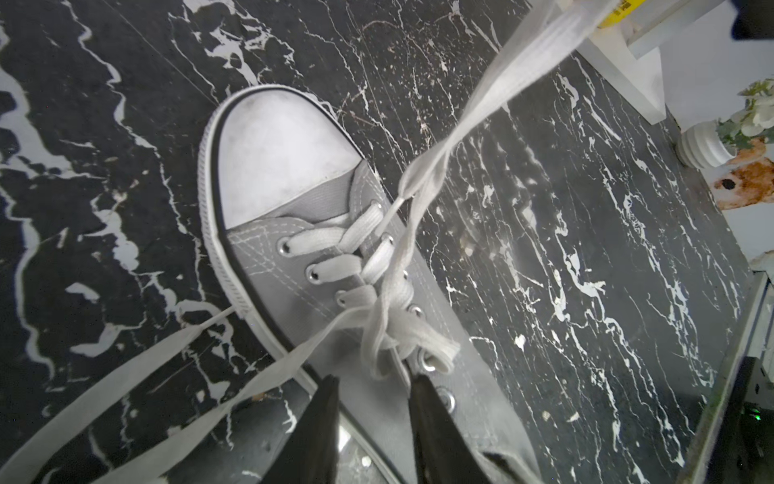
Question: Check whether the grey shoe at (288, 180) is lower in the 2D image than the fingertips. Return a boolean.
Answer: False

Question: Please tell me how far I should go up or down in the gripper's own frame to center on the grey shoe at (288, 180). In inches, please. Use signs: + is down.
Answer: -2.2

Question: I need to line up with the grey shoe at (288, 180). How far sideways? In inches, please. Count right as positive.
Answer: -1.5

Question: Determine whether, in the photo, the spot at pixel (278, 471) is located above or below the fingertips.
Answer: Below

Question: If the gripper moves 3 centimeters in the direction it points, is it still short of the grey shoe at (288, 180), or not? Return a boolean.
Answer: True

